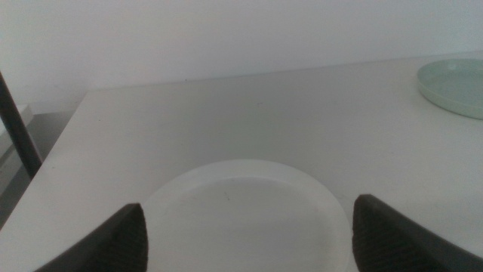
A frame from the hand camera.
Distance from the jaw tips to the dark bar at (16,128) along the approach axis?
0.276 metres
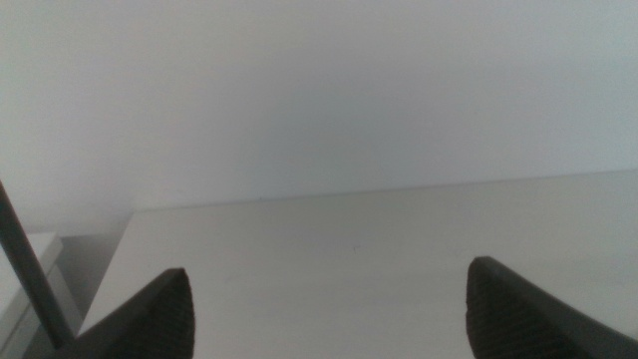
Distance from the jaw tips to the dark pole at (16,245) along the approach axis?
0.232 metres
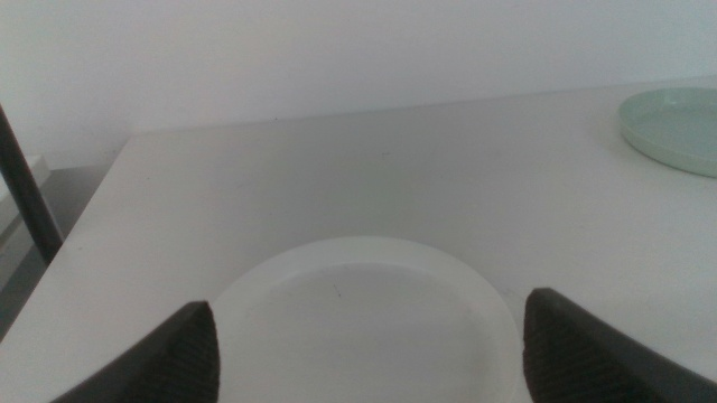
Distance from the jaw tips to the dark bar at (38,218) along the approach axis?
0.278 metres
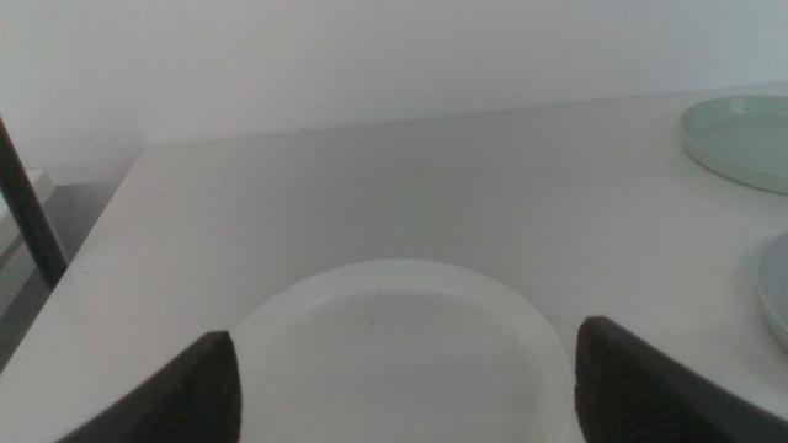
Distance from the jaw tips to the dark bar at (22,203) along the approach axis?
0.277 metres
